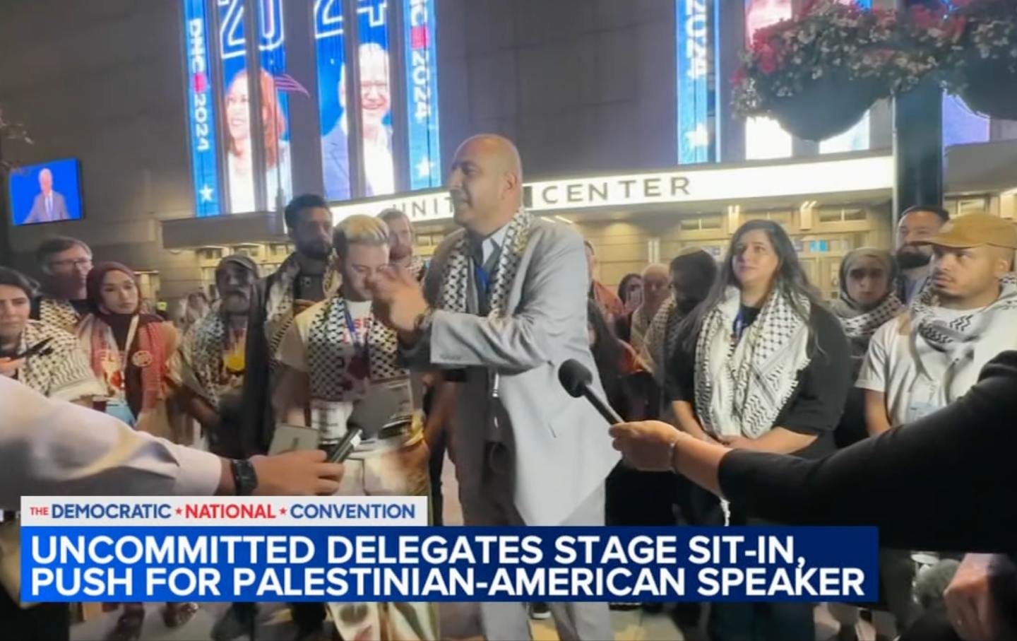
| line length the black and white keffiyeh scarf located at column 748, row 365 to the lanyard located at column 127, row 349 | 2.51 metres |
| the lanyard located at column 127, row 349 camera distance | 3.67 metres |
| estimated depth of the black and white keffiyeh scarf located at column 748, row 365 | 3.45 metres |
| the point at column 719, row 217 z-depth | 3.27 metres |
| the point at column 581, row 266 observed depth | 3.39 metres |
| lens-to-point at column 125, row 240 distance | 3.59 metres |
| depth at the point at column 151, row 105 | 3.67 metres |
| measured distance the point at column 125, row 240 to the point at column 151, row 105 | 0.57 metres |
